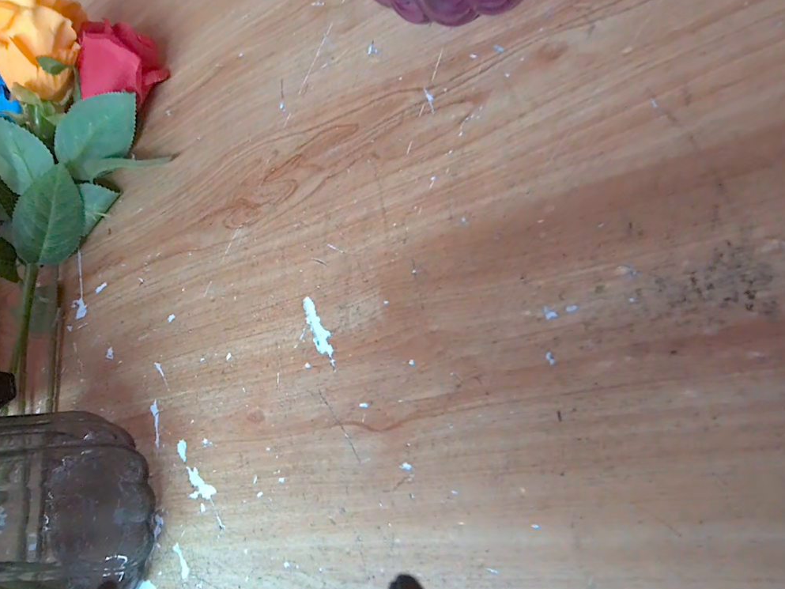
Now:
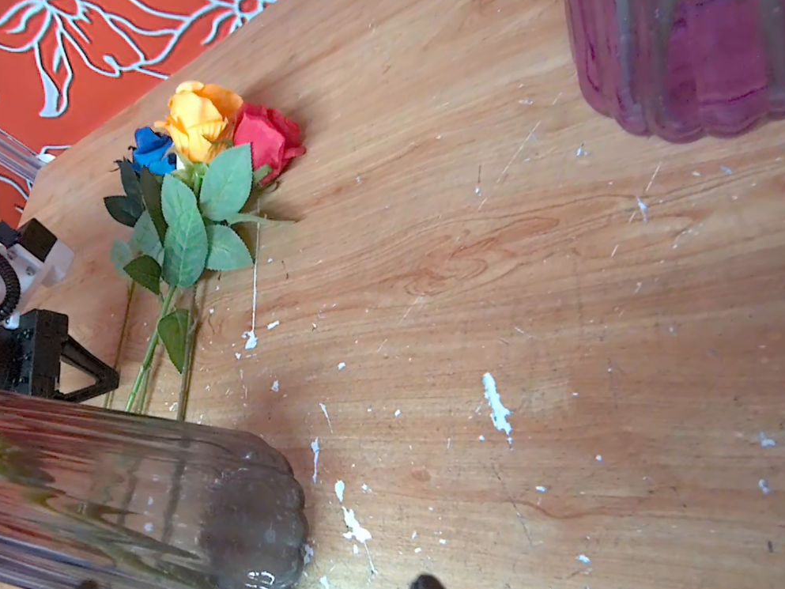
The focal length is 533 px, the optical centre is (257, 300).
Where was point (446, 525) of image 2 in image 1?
[283, 462]
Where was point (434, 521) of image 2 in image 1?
[272, 461]
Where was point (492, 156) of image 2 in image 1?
[292, 67]
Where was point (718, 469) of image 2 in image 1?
[512, 350]
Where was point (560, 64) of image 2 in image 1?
out of view
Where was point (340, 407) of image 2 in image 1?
[174, 362]
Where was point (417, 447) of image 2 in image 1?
[250, 388]
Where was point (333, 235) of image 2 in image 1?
[149, 178]
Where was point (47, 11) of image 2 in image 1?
out of view
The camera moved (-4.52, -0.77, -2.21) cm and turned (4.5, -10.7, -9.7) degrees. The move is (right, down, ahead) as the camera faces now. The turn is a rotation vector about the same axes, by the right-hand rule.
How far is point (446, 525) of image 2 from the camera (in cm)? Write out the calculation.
In image 1: (283, 462)
Lens distortion: small, but non-square pixels can throw off triangulation
Estimated depth ≈ 24.0 cm
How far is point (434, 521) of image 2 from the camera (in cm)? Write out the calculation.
In image 1: (272, 461)
Lens distortion: small, but non-square pixels can throw off triangulation
Estimated depth ≈ 24.4 cm
